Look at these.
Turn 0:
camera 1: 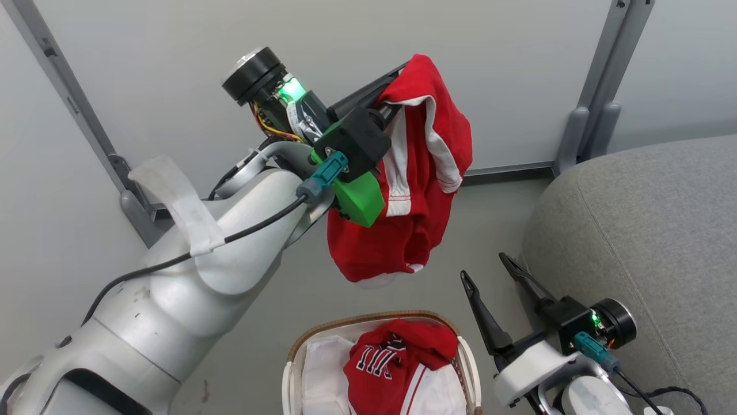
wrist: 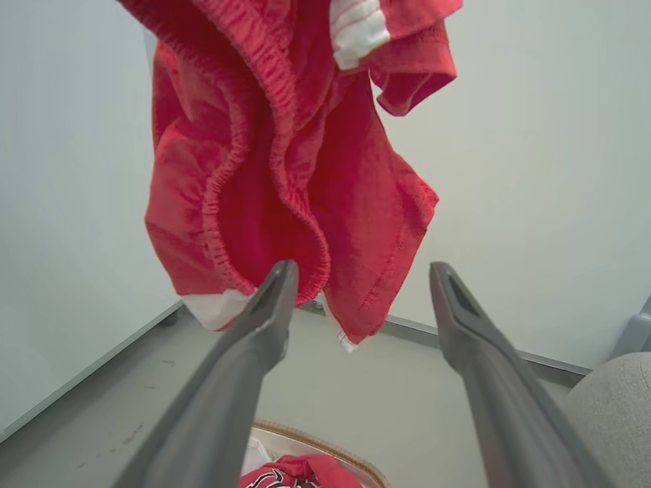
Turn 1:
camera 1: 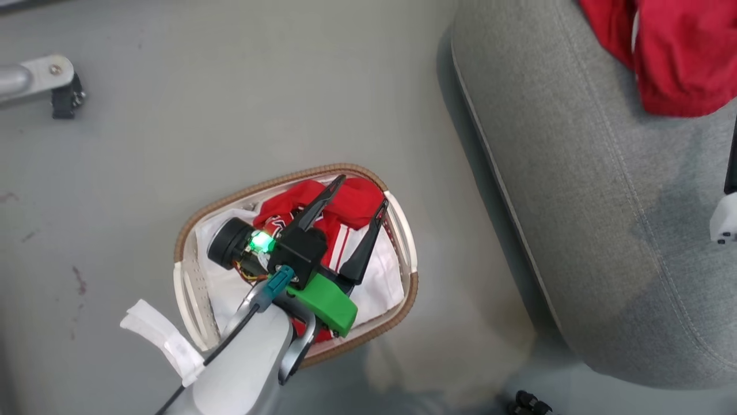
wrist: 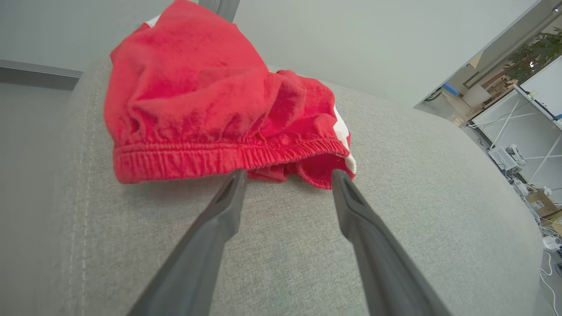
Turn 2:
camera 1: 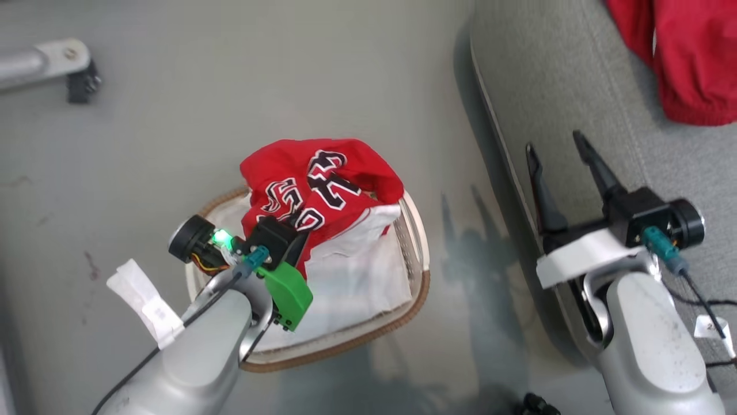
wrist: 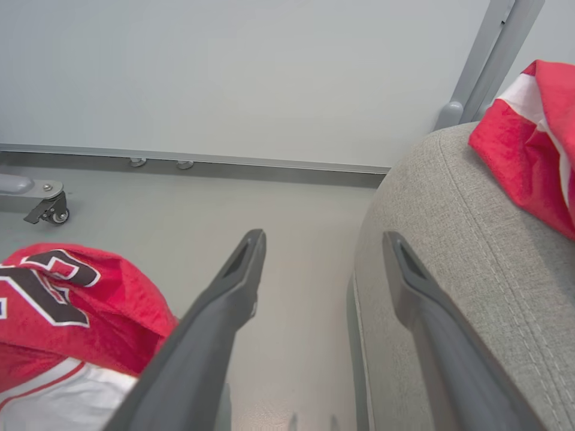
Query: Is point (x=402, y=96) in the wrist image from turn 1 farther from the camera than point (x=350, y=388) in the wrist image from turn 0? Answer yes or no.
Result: Yes
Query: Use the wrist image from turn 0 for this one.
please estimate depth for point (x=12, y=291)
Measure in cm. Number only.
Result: 49.1
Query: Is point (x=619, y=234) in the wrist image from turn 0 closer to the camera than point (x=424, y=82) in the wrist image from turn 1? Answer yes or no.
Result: Yes
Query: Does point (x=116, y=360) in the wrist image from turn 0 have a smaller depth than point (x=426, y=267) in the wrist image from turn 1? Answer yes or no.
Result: No
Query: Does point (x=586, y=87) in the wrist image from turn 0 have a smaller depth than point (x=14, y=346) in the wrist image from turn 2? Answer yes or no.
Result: No
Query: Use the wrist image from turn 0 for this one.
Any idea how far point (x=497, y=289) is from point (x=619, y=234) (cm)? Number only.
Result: 22.5
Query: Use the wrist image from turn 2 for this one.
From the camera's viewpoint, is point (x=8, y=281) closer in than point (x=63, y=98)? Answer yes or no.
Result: Yes
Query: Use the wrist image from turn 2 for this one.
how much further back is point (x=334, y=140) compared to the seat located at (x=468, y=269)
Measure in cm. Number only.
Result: 40.3
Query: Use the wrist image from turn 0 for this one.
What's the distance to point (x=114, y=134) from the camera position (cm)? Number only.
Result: 57.4
